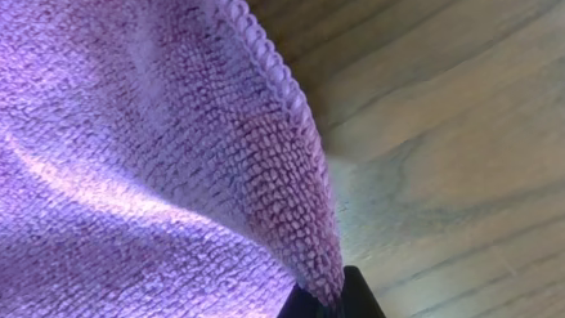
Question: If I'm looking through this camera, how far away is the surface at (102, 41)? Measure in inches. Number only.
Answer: 4.2

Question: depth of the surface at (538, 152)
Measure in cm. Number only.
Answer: 13.3

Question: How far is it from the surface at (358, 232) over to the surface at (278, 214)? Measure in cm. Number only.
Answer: 5.4

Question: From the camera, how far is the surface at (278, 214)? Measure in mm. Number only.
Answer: 98

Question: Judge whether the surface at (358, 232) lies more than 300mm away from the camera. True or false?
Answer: False.

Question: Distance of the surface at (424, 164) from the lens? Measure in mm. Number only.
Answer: 132

